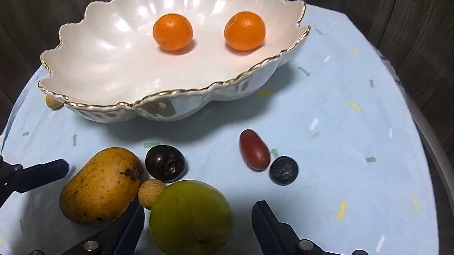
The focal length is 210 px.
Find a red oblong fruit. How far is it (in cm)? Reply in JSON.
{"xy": [254, 151], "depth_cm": 14.2}
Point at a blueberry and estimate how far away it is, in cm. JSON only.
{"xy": [284, 169], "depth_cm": 13.5}
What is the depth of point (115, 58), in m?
0.23
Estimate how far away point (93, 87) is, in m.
0.20
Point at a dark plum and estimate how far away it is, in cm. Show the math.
Position in the image: (165, 163)
Edges: (146, 155), (184, 171)
Apparent size = √((184 − 146)² + (171 − 155)²) = 41 px
True size ≈ 2.9 cm
Depth = focal length × true size ÷ apparent size = 210 × 2.9 ÷ 41 = 14.9 cm
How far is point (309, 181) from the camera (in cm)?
13.7
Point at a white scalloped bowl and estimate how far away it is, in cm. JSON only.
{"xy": [110, 71], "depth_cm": 21.7}
